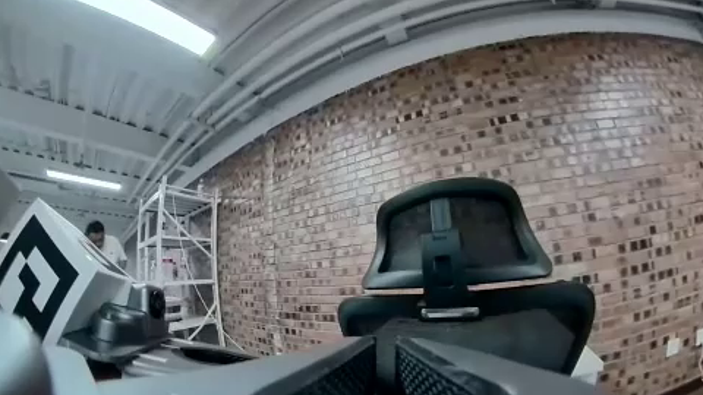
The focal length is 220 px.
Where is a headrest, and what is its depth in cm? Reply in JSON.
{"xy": [481, 212], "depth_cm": 37.1}
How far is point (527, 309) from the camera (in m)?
0.305
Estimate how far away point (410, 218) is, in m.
0.419
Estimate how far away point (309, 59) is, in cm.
135.8
